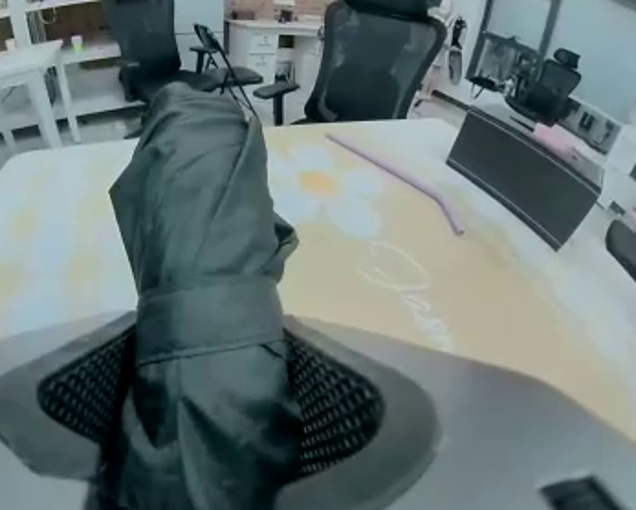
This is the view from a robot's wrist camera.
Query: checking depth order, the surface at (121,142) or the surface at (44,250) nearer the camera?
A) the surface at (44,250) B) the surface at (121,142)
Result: A
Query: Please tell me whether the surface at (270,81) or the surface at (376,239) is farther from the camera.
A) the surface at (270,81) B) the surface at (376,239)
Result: A
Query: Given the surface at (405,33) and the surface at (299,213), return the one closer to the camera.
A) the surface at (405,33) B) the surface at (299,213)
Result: B
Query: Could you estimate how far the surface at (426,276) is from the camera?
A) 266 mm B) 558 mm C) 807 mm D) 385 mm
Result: A
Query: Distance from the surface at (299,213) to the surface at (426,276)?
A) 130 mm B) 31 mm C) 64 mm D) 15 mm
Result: A
